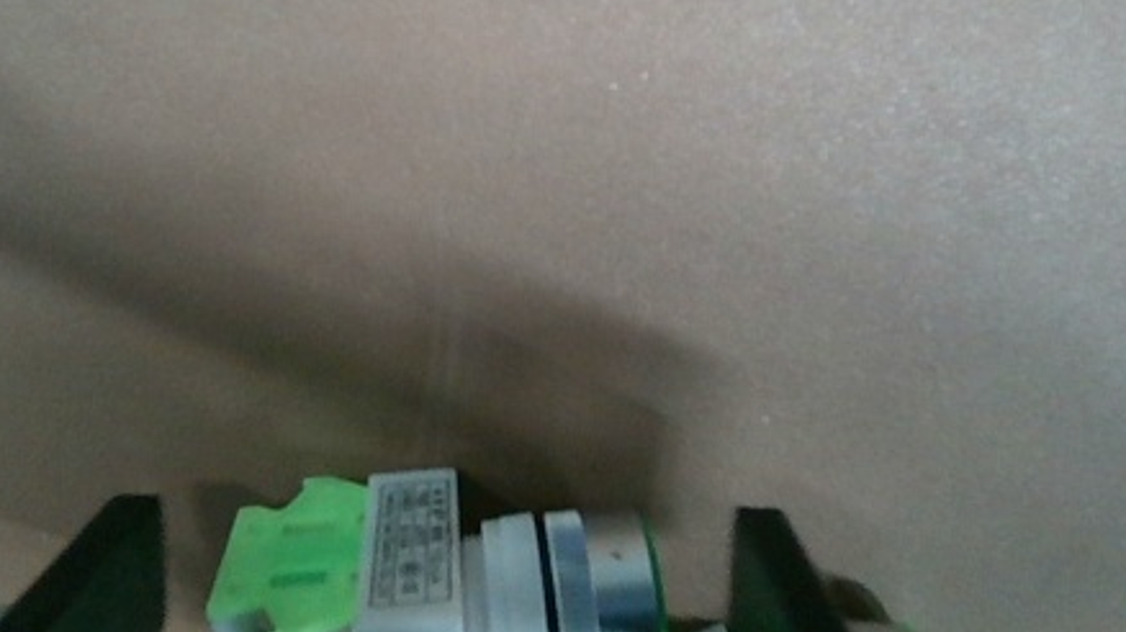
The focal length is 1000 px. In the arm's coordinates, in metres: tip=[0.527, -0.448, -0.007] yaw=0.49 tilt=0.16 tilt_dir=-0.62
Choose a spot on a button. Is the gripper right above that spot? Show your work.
Button: pixel (428, 620)
Going straight down, the gripper lands at: (449, 567)
Gap right in the picture ~ -0.003 m
Gap up in the picture ~ 0.016 m, after correcting for the viewing angle (in raw pixels, the point is below the landing spot)
Picture right, in the arm's axes = (cos(yaw), sin(yaw)) = (cos(0.49), sin(0.49)) = (0.882, 0.471)
Picture up, in the arm's axes = (-sin(yaw), cos(yaw)) = (-0.471, 0.882)
Move = gap right * picture right + gap up * picture up = -0.003 * (0.882, 0.471) + 0.016 * (-0.471, 0.882) = (-0.010, 0.013) m
Target = tip + move = (0.527, -0.448) + (-0.010, 0.013) = (0.517, -0.435) m
Distance to move = sqrt((-0.010)**2 + 0.013**2) = 0.016 m
Lined up (within 0.02 m)? 0.016 < 0.02, so yes
